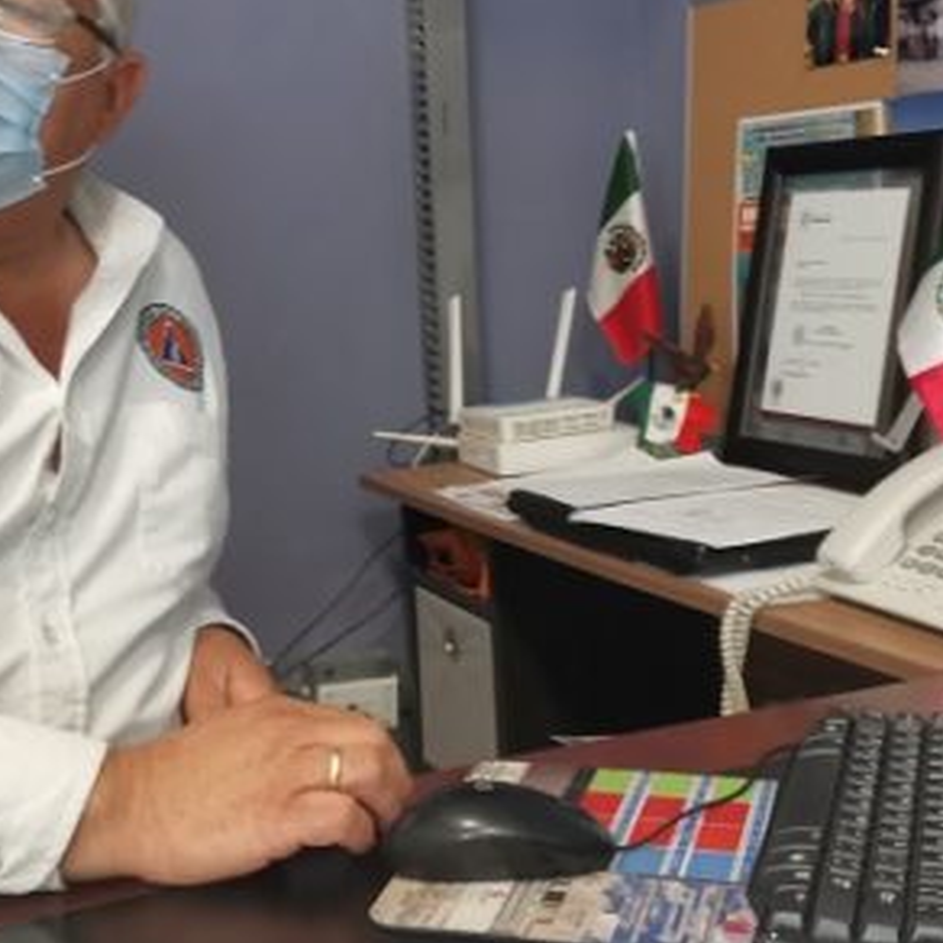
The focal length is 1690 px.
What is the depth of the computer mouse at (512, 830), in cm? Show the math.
Edge pixels: (382, 841), (613, 841)
True size ≈ 12.0 cm
Apparent size = 613 - 382 = 231 px
Distance = focal length · true size / apparent size = 1690 · 12.0 / 231 = 87.8 cm
